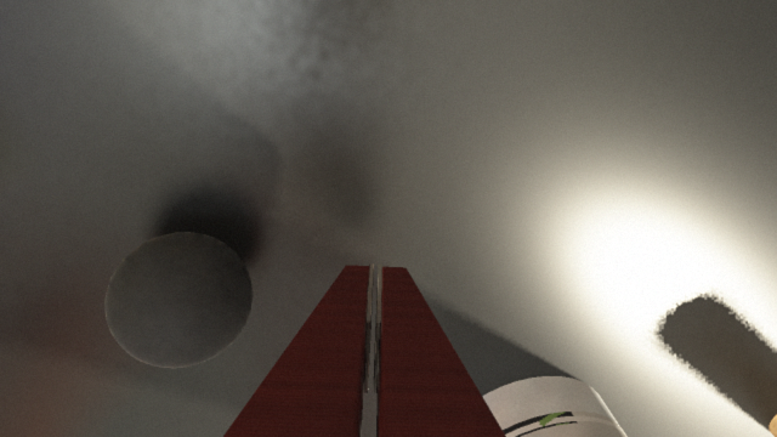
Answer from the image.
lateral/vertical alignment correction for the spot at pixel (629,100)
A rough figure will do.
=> Shift 6 centimeters to the right and 4 centimeters up.
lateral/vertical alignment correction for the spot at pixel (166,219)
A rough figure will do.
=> Shift 5 centimeters to the left and 1 centimeter up.
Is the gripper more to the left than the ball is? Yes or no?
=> No.
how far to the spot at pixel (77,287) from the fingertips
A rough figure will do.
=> 8 centimeters, roughly.
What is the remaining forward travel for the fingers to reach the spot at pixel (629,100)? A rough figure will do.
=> Close to 3 centimeters.
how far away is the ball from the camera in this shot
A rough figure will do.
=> The depth is 9 centimeters.
